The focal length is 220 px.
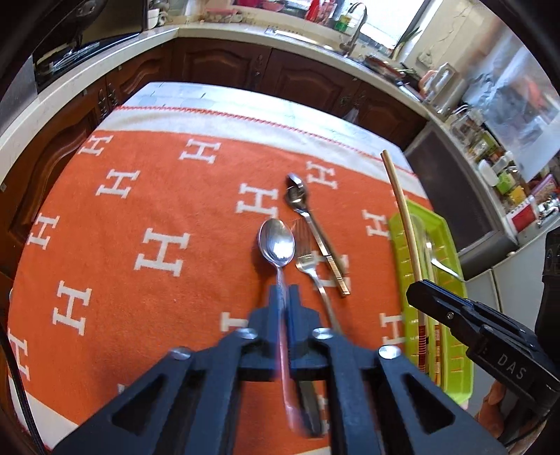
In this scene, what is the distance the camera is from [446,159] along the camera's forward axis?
61.9 cm

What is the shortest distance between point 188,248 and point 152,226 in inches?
1.80

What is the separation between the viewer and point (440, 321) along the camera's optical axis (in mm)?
105

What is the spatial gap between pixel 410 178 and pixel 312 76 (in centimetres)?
53.8

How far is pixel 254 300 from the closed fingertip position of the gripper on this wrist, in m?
0.064

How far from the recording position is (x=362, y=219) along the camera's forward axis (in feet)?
0.930

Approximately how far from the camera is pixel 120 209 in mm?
182

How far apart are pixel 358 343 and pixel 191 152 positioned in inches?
11.83

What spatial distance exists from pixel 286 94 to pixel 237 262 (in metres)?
0.761

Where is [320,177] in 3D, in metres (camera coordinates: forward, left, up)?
(0.297, -0.059, 0.086)

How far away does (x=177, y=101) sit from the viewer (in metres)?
0.308

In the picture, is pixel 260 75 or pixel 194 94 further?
pixel 260 75

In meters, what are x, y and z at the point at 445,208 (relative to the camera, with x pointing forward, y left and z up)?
(0.630, -0.631, 0.109)

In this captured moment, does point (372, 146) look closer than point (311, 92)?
Yes

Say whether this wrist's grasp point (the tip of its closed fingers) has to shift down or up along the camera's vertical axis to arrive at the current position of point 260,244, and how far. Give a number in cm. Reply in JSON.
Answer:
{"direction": "up", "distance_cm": 2.9}

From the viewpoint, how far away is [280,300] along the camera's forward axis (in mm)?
106

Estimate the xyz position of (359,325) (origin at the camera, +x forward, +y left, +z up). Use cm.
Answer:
(20.4, -8.5, -9.3)

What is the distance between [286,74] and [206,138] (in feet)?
1.927

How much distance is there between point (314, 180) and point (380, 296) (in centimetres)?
17.7

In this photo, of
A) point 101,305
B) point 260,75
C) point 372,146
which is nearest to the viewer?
point 101,305

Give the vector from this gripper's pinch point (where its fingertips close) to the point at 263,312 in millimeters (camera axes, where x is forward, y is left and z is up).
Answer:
(-36, 7, 0)

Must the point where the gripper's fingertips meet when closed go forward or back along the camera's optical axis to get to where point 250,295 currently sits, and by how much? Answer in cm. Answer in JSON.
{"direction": "forward", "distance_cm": 5.7}

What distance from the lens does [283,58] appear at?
1.849 ft

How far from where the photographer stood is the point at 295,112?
1.299 ft

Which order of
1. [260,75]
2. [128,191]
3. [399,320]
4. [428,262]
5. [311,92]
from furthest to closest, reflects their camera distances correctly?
[311,92], [260,75], [428,262], [399,320], [128,191]

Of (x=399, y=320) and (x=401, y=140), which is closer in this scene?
(x=399, y=320)

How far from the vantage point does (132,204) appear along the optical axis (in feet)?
0.626
